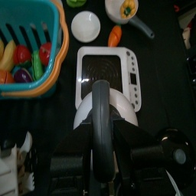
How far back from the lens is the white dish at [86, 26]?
Close to 0.408 m.
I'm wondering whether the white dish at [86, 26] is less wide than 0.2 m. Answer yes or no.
Yes.
